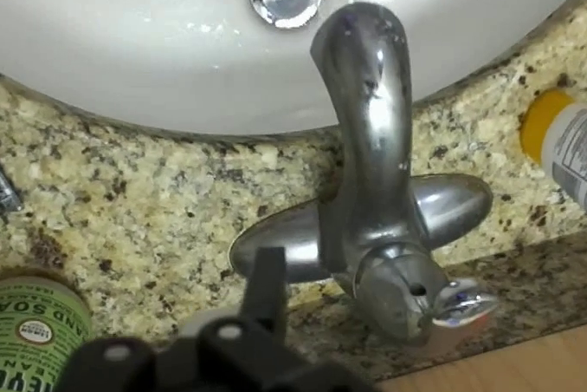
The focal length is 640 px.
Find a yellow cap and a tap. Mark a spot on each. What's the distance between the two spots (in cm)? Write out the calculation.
Yellow cap: pixel (550, 103), depth ≈ 35.8 cm
Tap: pixel (358, 238), depth ≈ 32.7 cm
Difference in the image plane ≈ 13.2 cm
Depth difference = 35.8 − 32.7 = 3.1 cm
Straight-line distance = √(difference in the image plane² + depth difference²) = √(13.2² + 3.1²) = 13.6 cm
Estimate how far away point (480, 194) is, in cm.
38.2
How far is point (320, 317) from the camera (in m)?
0.396
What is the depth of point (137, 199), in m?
0.346
